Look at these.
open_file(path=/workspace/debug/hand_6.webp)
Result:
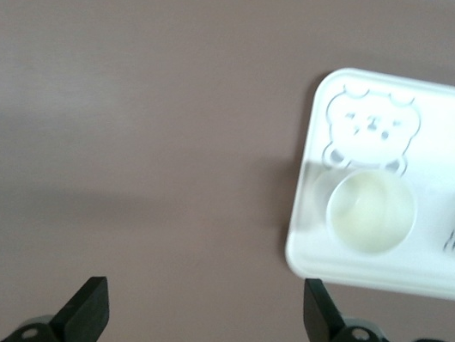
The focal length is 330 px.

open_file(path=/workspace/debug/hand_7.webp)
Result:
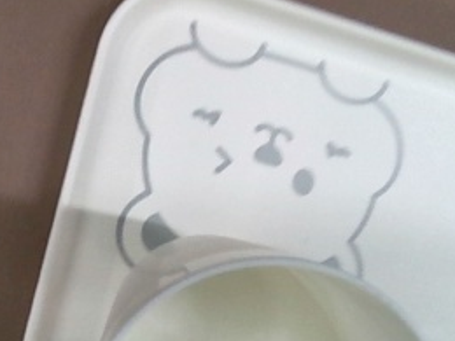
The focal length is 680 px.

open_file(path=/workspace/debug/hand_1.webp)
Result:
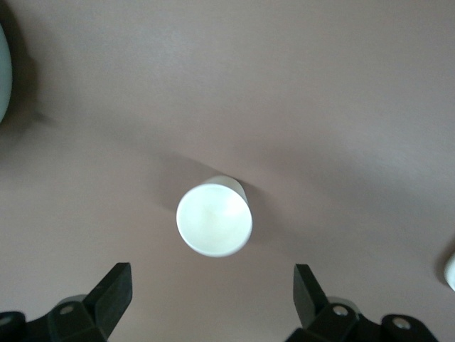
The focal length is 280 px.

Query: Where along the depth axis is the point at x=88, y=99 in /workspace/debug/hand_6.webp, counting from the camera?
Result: Roughly 33.6 centimetres.
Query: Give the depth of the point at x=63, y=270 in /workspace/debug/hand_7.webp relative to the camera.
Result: Approximately 22.4 centimetres.
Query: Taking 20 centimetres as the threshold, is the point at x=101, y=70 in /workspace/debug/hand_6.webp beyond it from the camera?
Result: Yes.
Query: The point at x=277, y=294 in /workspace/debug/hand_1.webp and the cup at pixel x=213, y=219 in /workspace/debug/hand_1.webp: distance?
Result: Straight line: 17.6 centimetres.
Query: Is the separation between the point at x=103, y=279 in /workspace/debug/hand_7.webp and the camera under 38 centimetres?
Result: Yes.
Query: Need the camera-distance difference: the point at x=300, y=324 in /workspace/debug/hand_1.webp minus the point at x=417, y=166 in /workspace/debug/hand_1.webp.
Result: Something like 6.7 centimetres.
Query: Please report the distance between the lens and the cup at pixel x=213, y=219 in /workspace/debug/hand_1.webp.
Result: 29.7 centimetres.
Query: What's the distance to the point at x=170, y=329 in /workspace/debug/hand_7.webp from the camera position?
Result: Looks like 22.2 centimetres.
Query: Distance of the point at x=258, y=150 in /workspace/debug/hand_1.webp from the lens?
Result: The point at x=258, y=150 in /workspace/debug/hand_1.webp sits about 34.1 centimetres away.
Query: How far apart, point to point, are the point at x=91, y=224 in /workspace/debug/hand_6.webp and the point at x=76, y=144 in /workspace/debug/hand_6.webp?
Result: 8.5 centimetres
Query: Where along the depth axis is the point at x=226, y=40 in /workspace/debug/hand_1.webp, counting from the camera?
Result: Looks like 31.3 centimetres.
